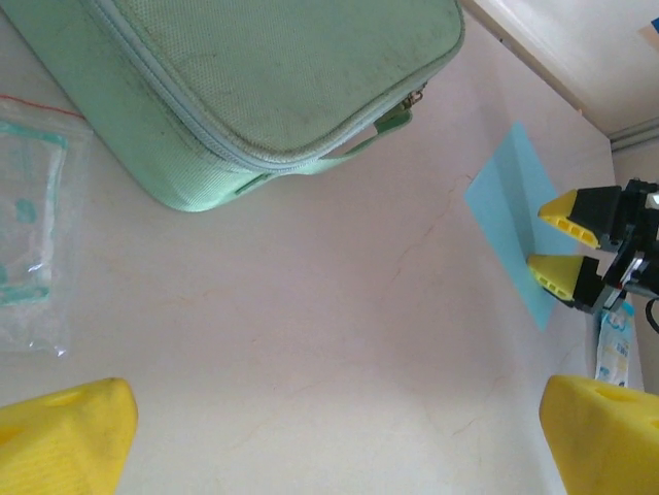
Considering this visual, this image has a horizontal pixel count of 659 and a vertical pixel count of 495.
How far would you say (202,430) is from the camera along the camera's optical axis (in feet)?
0.739

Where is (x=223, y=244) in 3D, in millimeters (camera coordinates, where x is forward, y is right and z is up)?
(253, -66, 1)

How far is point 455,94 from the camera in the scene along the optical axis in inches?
17.79

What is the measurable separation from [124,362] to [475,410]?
0.304 metres

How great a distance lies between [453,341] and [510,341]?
0.317 feet

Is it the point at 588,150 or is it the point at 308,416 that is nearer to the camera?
the point at 308,416

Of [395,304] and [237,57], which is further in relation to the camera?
[395,304]

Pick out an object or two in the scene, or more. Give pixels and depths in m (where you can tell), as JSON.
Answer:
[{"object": "clear plastic bag", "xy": [26, 238]}, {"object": "small printed packet", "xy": [616, 351], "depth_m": 0.555}]

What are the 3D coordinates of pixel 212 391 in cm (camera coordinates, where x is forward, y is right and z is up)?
(23.3, -6.8, -8.3)

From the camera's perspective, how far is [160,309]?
0.734 feet

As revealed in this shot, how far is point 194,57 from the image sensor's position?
16.6 centimetres

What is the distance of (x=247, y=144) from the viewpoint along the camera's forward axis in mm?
174

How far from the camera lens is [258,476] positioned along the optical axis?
0.786 ft

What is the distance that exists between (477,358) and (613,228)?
0.553ft

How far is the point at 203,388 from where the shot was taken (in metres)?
0.230

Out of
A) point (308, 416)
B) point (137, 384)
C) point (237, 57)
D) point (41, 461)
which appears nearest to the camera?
point (41, 461)

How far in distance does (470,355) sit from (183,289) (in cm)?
27.4

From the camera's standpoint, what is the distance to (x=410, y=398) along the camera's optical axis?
325 mm
